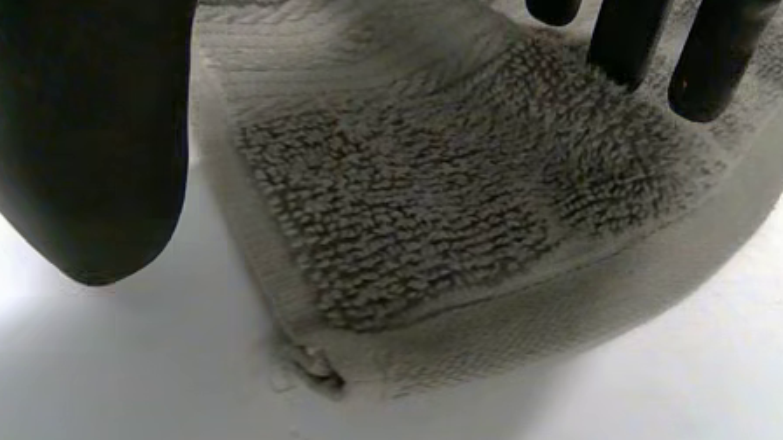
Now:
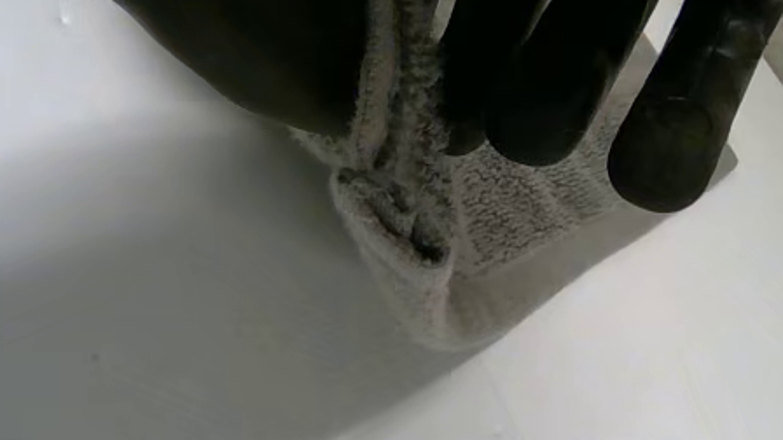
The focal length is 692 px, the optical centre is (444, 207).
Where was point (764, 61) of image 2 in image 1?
out of view
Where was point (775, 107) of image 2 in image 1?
out of view
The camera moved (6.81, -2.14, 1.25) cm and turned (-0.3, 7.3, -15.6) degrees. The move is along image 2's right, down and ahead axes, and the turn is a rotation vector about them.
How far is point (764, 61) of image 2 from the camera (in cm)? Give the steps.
Match in image 1: out of view, so can't triangulate
Estimated depth ≈ 63.8 cm
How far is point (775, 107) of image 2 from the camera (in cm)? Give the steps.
Match in image 1: out of view, so can't triangulate
Estimated depth ≈ 57.7 cm
